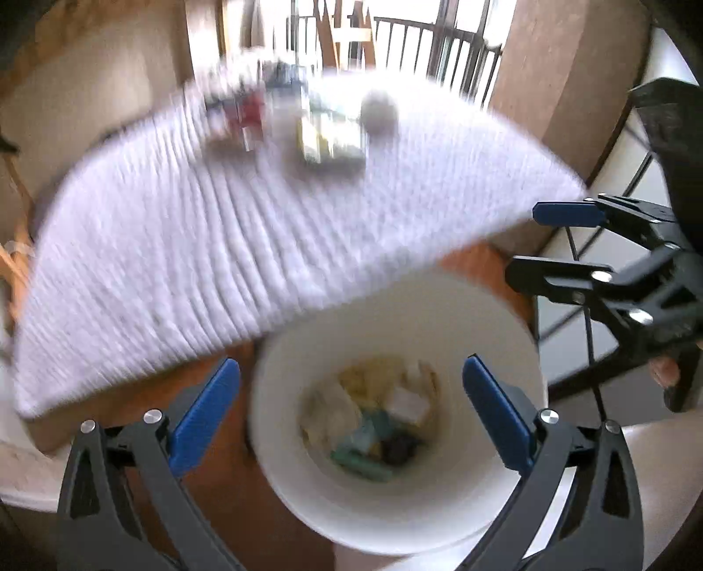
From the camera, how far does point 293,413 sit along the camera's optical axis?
0.892 ft

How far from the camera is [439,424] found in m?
0.34

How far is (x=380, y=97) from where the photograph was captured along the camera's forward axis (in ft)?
0.78

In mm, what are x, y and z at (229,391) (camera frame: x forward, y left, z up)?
(98, 49, -43)

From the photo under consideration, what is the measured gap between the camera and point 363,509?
212mm

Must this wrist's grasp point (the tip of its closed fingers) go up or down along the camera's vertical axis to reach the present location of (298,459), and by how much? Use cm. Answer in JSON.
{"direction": "down", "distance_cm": 14.5}

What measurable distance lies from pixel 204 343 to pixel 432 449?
1.153 feet

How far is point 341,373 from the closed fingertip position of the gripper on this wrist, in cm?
22.9

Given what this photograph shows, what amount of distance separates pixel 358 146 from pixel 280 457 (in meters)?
0.29

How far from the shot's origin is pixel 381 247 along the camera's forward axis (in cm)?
16.6

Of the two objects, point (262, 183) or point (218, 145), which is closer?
point (262, 183)

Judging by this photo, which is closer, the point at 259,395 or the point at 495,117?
the point at 259,395

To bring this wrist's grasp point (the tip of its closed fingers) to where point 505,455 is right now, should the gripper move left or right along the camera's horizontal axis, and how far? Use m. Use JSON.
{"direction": "right", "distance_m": 0.050}

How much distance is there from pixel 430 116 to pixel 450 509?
0.47m

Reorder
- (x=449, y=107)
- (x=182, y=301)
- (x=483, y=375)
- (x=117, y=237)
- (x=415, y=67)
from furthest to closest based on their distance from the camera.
(x=415, y=67)
(x=449, y=107)
(x=117, y=237)
(x=182, y=301)
(x=483, y=375)

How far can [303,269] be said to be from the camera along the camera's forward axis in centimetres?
15.5

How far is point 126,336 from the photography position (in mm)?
125

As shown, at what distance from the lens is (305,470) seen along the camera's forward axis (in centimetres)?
23.4

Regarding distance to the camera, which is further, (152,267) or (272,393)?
(272,393)

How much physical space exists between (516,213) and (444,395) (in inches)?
10.34

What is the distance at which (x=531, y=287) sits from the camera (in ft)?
0.41

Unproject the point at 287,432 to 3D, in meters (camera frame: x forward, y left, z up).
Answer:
(0.243, 0.062, -0.149)

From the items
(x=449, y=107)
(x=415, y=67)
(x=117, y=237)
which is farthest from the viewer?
(x=415, y=67)

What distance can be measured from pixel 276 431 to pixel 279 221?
18.7 cm

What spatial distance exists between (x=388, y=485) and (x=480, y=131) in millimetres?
482

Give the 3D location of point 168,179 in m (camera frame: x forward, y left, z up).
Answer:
(0.206, 0.174, 0.105)

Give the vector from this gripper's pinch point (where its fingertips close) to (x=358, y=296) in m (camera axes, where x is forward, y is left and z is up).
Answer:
(0.019, -0.006, 0.030)
